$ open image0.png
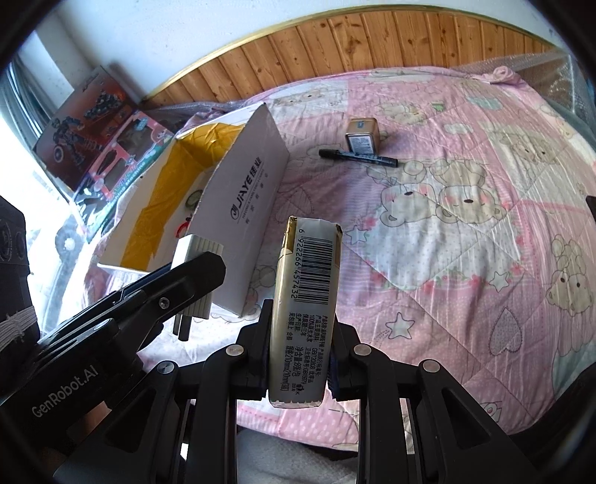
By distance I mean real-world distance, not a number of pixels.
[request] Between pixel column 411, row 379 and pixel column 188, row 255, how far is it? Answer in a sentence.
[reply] That's roughly 11.4 cm.
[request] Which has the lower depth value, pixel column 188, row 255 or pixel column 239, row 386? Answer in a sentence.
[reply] It's pixel column 239, row 386.
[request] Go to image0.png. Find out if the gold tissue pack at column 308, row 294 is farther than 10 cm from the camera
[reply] Nope.
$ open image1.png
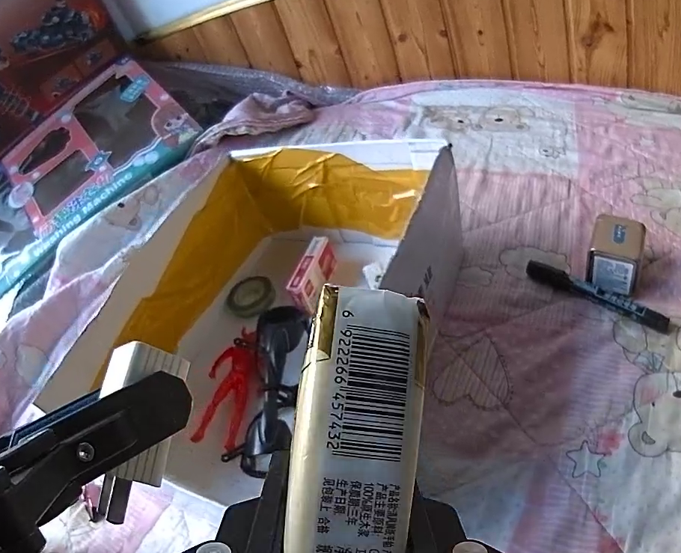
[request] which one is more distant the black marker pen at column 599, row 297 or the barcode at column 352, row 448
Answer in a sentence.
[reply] The black marker pen is the farther one.
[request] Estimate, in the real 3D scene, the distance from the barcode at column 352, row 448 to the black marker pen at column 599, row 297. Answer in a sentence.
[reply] The distance is about 33.4 cm.
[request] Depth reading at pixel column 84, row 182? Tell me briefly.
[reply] About 67.9 cm.
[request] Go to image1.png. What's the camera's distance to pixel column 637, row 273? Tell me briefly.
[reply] Close to 31.8 cm.
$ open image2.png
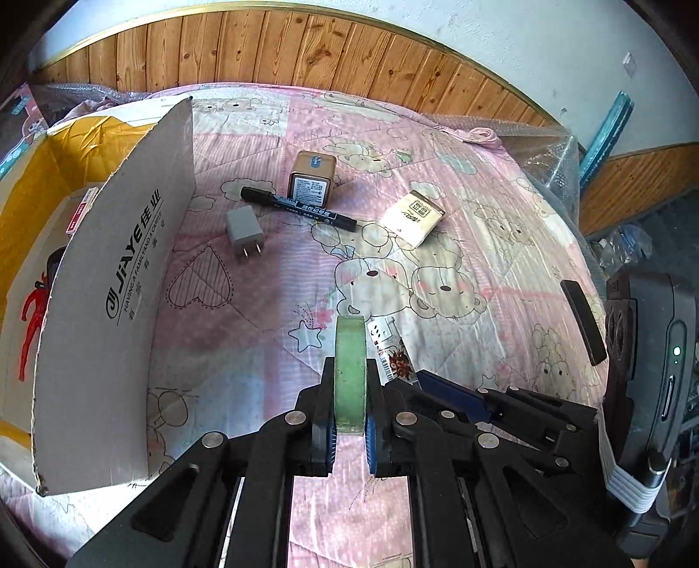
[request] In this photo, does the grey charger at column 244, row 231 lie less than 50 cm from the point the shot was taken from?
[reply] Yep.
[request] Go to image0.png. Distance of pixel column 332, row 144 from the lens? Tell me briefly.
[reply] About 38.7 cm from the camera.
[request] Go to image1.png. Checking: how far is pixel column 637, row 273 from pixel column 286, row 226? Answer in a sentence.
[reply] I get 35.2 cm.
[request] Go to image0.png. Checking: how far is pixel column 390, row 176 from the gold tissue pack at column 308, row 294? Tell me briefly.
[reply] Straight line: 28.4 cm.
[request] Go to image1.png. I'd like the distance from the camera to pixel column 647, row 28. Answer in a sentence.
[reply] It's about 48.1 cm away.
